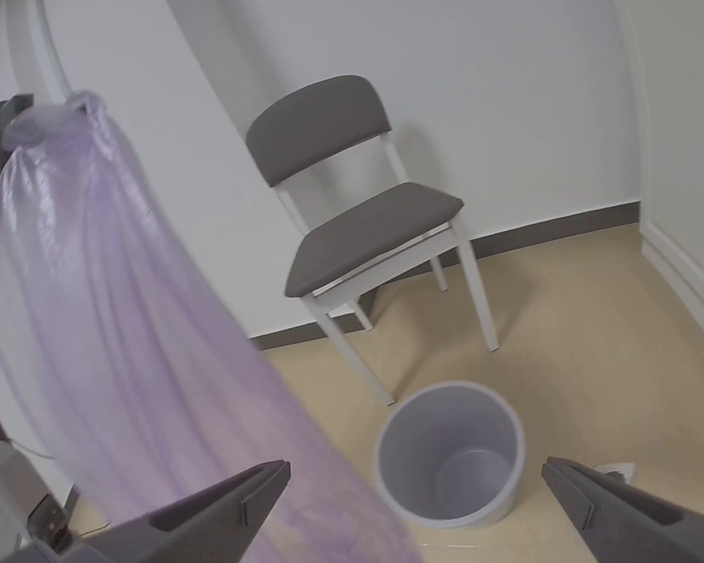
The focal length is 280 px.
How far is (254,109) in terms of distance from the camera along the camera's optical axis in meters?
0.85

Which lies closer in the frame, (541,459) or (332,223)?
(541,459)

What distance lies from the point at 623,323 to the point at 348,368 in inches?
34.45

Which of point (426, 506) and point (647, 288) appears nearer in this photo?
point (426, 506)

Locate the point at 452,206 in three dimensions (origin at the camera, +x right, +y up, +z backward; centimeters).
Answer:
(18.2, 14.4, -49.0)

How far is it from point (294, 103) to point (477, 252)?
2.735 ft

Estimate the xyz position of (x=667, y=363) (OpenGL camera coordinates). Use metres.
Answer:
(0.714, -0.161, -0.350)

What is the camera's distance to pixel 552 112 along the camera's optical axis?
68.8 centimetres

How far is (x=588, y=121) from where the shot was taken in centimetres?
65.1

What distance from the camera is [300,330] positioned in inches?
46.32

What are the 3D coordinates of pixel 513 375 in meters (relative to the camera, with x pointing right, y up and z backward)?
(0.402, -0.231, -0.585)

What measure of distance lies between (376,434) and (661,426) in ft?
2.27

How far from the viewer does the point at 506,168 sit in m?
0.85

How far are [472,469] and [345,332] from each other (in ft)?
2.41

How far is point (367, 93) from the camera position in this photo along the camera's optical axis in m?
0.71

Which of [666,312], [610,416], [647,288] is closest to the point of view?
[610,416]

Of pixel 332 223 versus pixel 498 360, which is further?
pixel 332 223

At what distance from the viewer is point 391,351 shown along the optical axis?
0.90 meters

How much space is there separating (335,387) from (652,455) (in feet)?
2.94

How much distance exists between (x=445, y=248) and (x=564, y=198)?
2.268 feet

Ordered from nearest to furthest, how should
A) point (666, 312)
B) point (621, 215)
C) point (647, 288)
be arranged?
1. point (666, 312)
2. point (647, 288)
3. point (621, 215)

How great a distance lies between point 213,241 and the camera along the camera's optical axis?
103.1 centimetres

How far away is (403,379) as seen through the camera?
2.537ft
